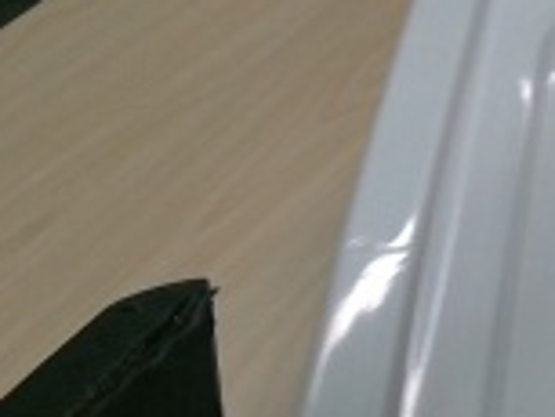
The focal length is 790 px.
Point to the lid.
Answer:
(538, 302)

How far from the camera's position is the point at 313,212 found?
0.337 metres

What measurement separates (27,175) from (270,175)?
108 millimetres

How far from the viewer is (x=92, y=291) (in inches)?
13.25

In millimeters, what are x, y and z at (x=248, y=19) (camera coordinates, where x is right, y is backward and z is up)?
(-12, -413, 92)

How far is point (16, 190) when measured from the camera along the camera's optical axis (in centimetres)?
37.7

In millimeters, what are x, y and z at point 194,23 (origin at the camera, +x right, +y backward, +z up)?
(-38, -417, 90)

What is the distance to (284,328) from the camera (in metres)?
0.308

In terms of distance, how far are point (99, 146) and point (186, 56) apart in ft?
0.206

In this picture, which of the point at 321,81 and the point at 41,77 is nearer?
the point at 321,81

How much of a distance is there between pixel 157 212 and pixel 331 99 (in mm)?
92

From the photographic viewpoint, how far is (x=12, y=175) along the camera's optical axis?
382mm

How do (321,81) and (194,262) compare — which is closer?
(194,262)

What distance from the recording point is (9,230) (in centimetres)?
36.4

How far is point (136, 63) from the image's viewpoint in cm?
40.9

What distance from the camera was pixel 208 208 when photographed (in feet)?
1.145

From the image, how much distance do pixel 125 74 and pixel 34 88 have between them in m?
0.043
